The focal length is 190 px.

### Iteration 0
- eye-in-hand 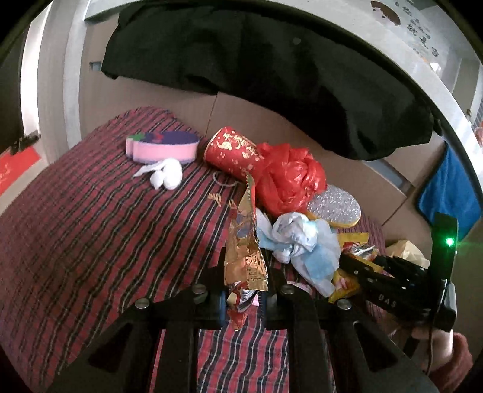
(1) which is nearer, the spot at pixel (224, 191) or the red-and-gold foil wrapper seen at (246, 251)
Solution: the red-and-gold foil wrapper seen at (246, 251)
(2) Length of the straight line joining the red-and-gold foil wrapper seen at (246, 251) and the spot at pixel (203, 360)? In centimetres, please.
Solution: 10.6 cm
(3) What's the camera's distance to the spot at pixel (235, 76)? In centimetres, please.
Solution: 25.1 cm

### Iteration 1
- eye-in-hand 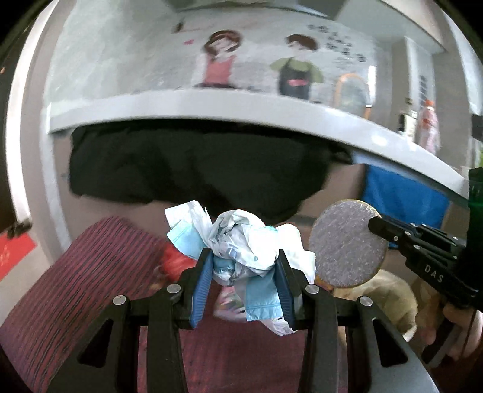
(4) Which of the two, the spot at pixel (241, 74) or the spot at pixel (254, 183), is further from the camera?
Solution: the spot at pixel (241, 74)

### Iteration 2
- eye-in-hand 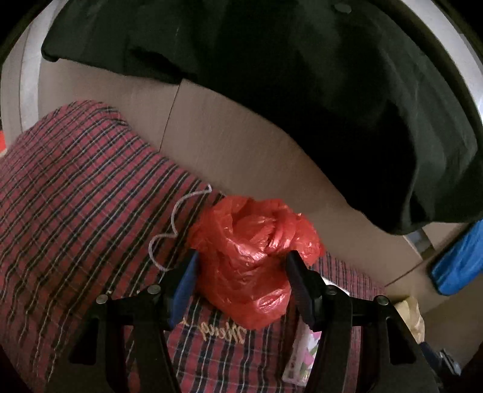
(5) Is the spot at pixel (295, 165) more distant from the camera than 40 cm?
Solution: no
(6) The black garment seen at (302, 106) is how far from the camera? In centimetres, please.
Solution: 11.6 cm
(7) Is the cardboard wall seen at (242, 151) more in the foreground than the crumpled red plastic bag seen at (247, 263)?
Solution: no
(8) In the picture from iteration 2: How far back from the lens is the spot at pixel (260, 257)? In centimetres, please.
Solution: 10.1 cm
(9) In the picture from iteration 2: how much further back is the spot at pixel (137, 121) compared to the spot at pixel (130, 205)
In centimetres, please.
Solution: 4.4 cm
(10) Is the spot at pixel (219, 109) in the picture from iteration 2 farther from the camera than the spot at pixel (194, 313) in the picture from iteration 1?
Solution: yes
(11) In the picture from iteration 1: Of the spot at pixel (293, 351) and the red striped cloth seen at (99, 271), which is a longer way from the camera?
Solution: the red striped cloth seen at (99, 271)
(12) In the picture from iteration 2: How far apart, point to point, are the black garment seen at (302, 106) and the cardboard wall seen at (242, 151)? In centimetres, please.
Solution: 8.1 cm
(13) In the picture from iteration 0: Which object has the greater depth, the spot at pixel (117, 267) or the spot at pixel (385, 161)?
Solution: the spot at pixel (385, 161)
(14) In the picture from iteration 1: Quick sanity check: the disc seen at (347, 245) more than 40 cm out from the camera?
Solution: no
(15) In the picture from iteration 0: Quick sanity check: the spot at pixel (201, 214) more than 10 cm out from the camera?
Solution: yes
